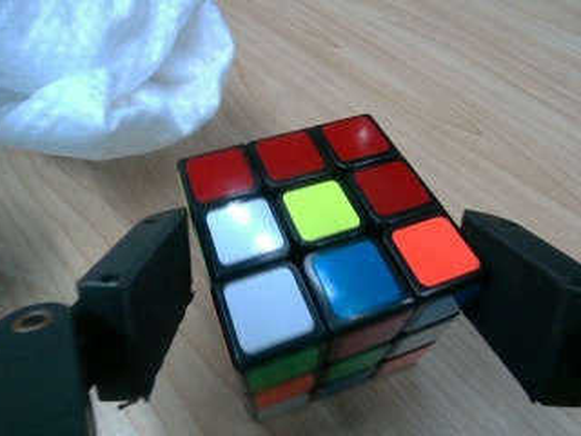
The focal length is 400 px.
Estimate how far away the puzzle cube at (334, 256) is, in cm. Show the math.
Actual size ≈ 5.0 cm
Endpoints: (211, 292), (453, 222)
Size in pixels = √((453 − 211)² + (292 − 222)²) = 252 px
Distance from the camera = focal length × actual size ÷ size in pixels = 400 × 5.0 ÷ 252 = 7.9 cm
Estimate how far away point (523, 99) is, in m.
0.208
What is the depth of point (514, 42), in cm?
24.2
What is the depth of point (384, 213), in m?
0.080
